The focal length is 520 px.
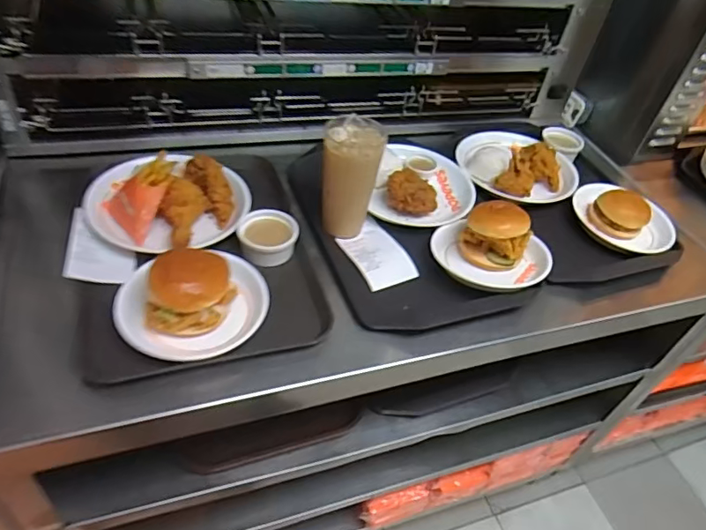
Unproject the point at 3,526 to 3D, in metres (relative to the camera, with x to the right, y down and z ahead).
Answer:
(-0.411, 0.307, 0.622)

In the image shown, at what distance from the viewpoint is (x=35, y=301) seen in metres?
0.714

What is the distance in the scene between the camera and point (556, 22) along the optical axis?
3.184 ft

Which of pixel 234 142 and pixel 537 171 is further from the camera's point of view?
pixel 234 142

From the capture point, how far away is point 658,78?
1.040 metres

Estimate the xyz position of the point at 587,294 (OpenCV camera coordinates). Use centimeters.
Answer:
(35.6, 4.4, 79.1)

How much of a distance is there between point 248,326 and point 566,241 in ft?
1.828

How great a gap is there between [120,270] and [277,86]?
0.399 metres

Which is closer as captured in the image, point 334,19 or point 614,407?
point 334,19

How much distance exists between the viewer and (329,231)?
0.786m

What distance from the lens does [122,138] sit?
890 mm

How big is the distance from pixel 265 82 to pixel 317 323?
42.9 centimetres

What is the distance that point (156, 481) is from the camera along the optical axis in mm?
723

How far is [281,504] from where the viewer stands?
0.906 meters

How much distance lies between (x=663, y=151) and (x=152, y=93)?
102.2 cm

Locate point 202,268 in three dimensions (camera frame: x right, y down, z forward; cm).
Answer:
(-17.7, 0.4, 62.1)

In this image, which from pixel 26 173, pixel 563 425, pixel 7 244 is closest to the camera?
pixel 7 244

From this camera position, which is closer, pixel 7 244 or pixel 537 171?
pixel 7 244

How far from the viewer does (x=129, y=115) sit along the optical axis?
863 mm

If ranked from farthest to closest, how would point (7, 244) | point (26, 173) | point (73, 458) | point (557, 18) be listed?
1. point (557, 18)
2. point (26, 173)
3. point (7, 244)
4. point (73, 458)

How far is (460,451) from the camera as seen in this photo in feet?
3.388

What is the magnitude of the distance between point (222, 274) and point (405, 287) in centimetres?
25.6

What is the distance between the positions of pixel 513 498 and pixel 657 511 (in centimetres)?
39.1
